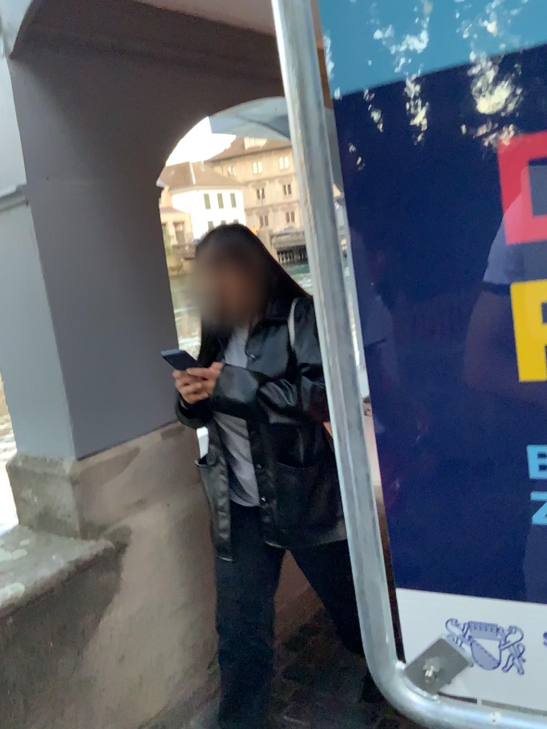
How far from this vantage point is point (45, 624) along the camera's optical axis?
174 cm

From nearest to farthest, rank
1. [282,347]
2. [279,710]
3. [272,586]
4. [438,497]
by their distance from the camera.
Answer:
[438,497]
[282,347]
[279,710]
[272,586]

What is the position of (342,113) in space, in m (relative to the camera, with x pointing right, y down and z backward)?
(0.05, -0.19, -0.50)

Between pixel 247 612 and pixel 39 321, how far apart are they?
0.98 metres

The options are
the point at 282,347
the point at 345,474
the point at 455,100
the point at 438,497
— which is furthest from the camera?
the point at 282,347

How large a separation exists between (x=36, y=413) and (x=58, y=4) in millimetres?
1119

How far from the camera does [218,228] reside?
1759 millimetres

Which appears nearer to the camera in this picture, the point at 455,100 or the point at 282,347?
the point at 455,100

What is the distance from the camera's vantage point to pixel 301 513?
5.89 feet

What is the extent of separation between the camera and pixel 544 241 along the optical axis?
460mm

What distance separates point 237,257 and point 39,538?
3.24 ft

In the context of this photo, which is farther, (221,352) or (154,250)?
(154,250)

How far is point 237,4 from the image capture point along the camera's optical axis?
215 centimetres

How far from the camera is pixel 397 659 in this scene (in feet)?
1.95

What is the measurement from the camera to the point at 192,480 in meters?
2.24

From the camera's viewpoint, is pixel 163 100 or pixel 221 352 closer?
pixel 221 352

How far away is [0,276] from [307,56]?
175 cm

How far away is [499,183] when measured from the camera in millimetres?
466

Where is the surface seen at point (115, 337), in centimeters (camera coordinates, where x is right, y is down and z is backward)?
(-47, -8, -202)

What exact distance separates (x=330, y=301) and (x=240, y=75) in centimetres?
207

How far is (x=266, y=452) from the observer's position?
1.76 m

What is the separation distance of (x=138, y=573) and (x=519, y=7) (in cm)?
185

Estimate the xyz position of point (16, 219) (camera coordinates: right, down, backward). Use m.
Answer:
(-0.72, -0.41, -1.89)
